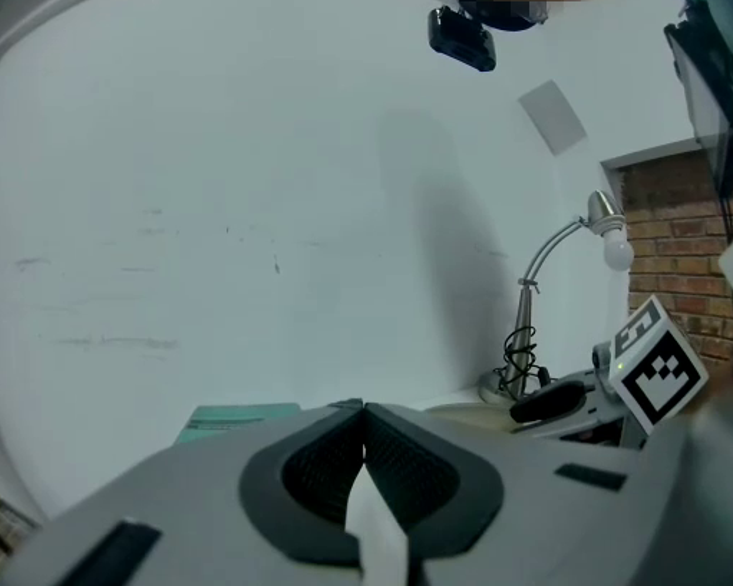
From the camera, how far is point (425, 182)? The depth is 38.5 cm.
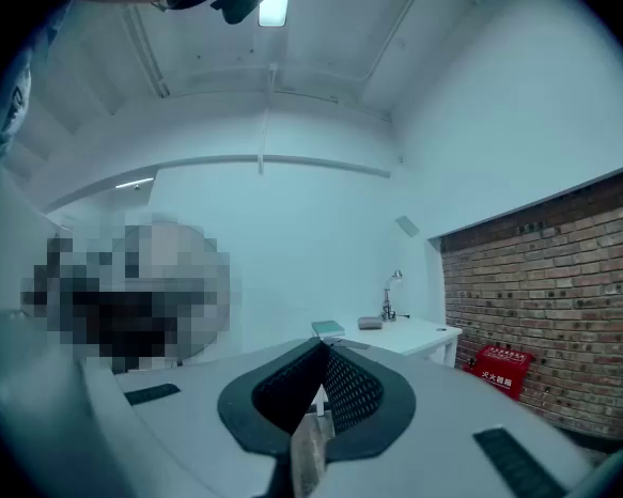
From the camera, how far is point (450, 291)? The depth is 106.7 cm.
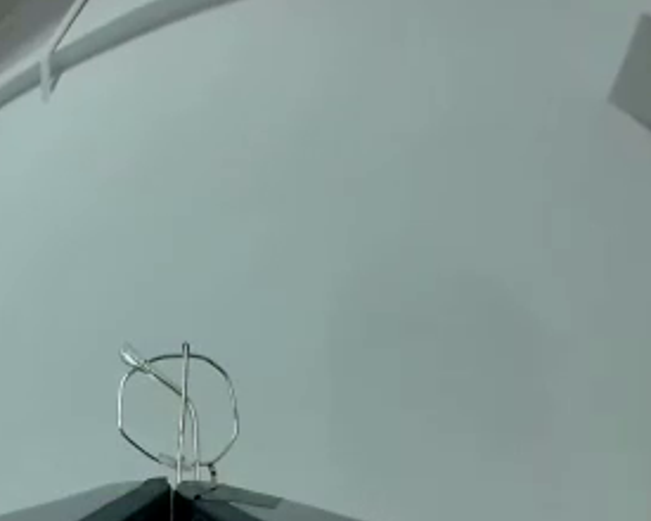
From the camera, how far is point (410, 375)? The depth is 35.6 cm.
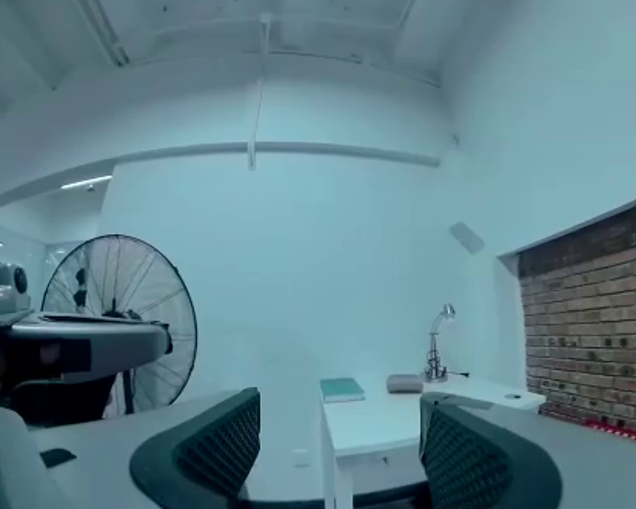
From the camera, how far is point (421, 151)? The depth is 140.5 cm.
